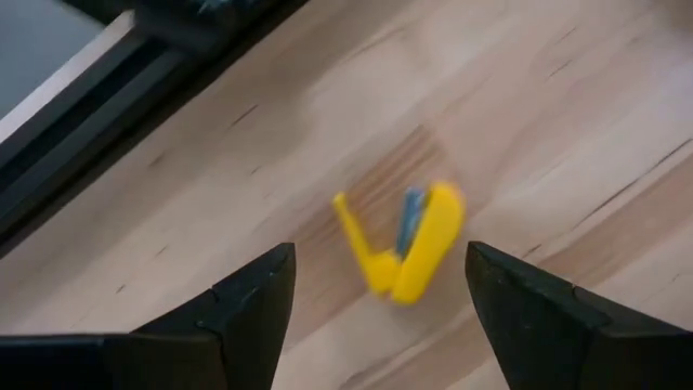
Q: Judging from the image, how far is pixel [210, 132] from the small yellow stapler remover at [403, 243] in inches?
A: distance from pixel [210, 132] to the small yellow stapler remover at [403, 243] is roughly 3.2 inches
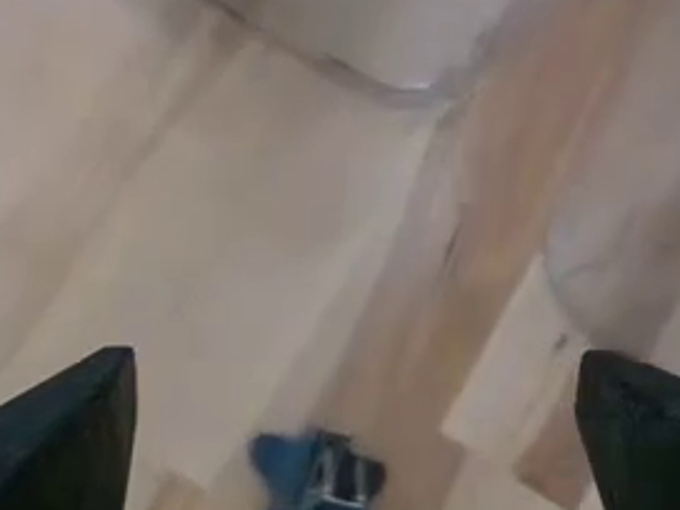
Q: Judging from the image, how far is pixel [411, 71] from pixel [301, 18] in inches?
A: distance from pixel [411, 71] to pixel [301, 18] is roughly 1.6 inches
